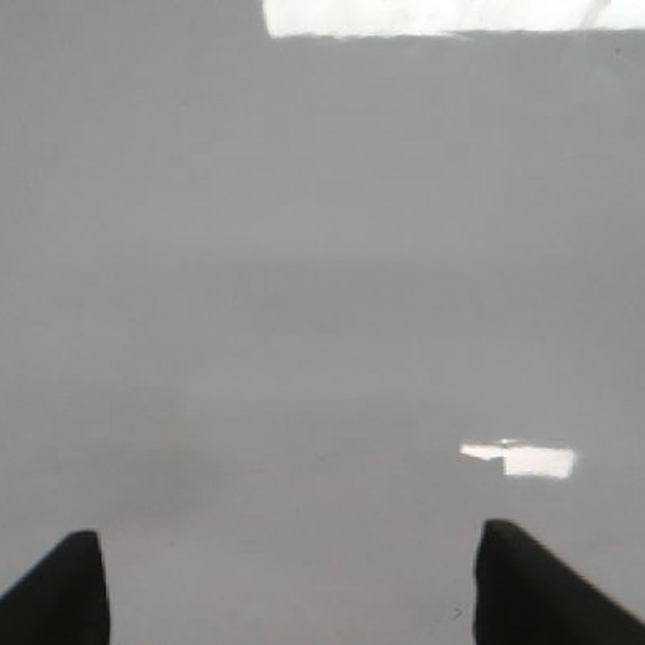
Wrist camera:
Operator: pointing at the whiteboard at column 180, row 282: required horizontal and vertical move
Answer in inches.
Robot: It needs 1.6 inches left and 0.0 inches up.
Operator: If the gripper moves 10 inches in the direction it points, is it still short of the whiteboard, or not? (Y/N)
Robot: N
